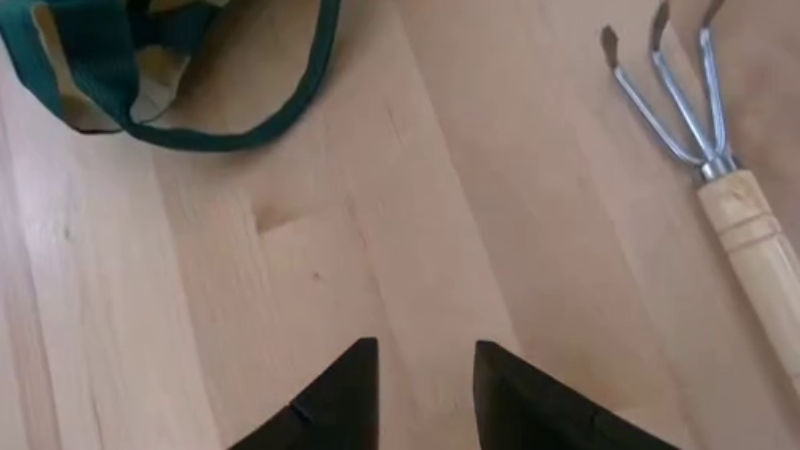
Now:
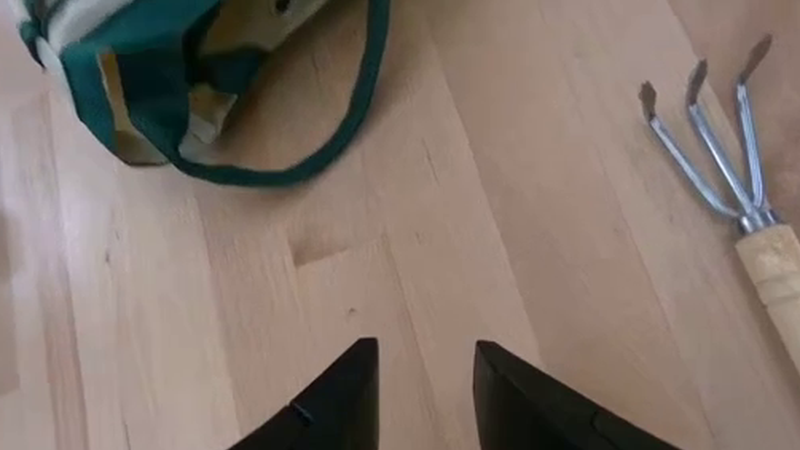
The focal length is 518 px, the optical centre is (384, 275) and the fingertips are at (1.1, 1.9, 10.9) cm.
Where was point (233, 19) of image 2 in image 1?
out of view
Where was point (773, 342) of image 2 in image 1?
[735, 288]
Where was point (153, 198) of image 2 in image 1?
[110, 167]
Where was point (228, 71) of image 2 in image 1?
[178, 28]
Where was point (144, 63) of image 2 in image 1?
[83, 19]
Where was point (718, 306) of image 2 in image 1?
[681, 256]
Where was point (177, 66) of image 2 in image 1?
[121, 23]
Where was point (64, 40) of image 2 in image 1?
out of view
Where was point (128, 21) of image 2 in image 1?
out of view
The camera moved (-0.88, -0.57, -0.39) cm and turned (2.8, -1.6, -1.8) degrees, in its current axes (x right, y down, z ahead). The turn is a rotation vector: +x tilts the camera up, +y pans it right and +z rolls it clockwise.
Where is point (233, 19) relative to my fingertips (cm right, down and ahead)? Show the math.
In image 1: out of view, so can't triangulate
Estimated depth: about 23.3 cm
Right of the camera = (x - centre x) * depth / focal length = (233 - 384) * 23.3 / 518 = -6.8 cm
Down from the camera = (y - centre y) * depth / focal length = (19 - 275) * 23.3 / 518 = -11.5 cm
Offset = (right, down, depth) - fingertips = (-6.8, -11.5, 23.3) - (1.1, 1.9, 10.9) = (-7.9, -13.4, 12.4) cm
Between the fingers? no
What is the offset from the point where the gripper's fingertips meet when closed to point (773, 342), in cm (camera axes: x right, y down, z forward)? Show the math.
In image 1: (735, 288)
Lens distortion: small, but the point shifts too little to triangulate reliably
Estimated depth: about 17.4 cm
Right of the camera = (x - centre x) * depth / focal length = (773 - 384) * 17.4 / 518 = 13.1 cm
Down from the camera = (y - centre y) * depth / focal length = (342 - 275) * 17.4 / 518 = 2.3 cm
Offset = (right, down, depth) - fingertips = (13.1, 2.3, 17.4) - (1.1, 1.9, 10.9) = (12.0, 0.4, 6.5) cm
Between the fingers? no
